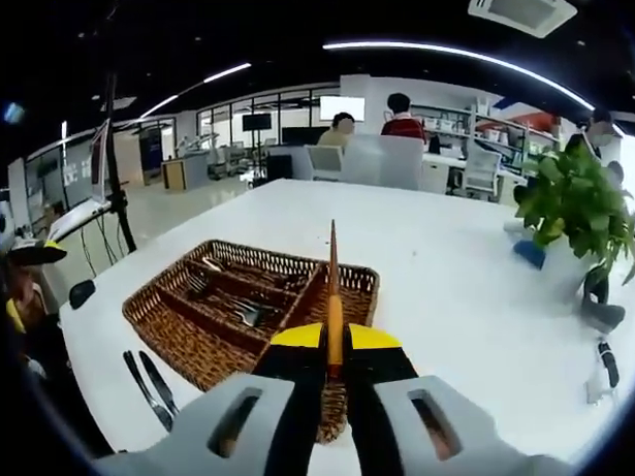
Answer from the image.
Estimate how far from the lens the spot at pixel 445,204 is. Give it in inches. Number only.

29.9

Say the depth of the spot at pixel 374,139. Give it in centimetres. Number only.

107.5

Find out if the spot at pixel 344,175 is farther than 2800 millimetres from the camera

nope

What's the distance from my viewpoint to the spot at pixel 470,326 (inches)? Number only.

10.0

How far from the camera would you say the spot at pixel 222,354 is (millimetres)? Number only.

236

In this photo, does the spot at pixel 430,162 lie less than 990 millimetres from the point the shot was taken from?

nope

